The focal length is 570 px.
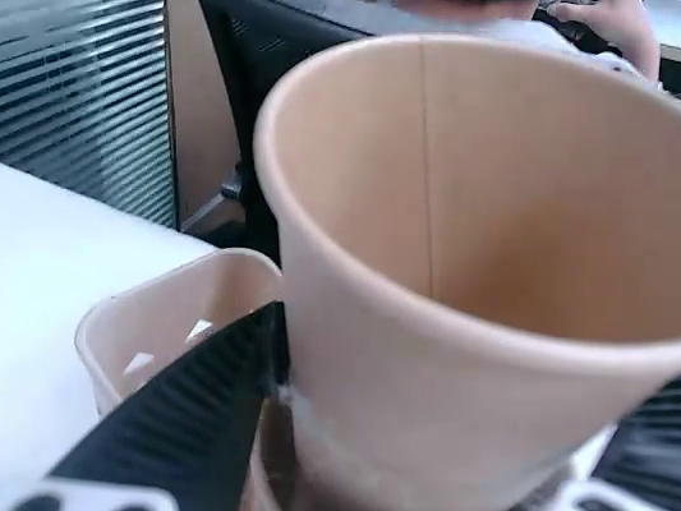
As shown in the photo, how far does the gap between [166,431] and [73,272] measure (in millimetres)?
357

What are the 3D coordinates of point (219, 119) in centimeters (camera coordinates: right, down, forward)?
(-28.6, -32.0, 134.0)

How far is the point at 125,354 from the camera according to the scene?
0.21 meters

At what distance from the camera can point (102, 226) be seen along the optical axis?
1.479 feet

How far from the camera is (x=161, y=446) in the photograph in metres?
0.09

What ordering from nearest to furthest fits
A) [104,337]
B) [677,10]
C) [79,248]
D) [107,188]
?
[104,337]
[79,248]
[107,188]
[677,10]

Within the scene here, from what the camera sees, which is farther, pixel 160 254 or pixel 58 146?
pixel 58 146

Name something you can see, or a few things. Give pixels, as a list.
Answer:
- cup [509, 262]
- dark chair [233, 17]

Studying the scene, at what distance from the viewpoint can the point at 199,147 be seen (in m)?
1.31

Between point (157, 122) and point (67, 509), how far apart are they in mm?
1167

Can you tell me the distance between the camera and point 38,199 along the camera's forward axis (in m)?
0.46

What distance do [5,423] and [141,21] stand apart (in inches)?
34.39

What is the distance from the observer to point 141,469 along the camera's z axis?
0.08 meters

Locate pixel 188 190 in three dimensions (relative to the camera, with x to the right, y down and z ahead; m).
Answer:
(-0.359, -0.153, 1.349)

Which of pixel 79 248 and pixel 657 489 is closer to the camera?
pixel 657 489

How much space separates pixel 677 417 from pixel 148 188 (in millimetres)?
1220

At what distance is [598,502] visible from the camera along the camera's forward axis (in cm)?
7.3

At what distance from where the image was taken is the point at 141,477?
0.271ft
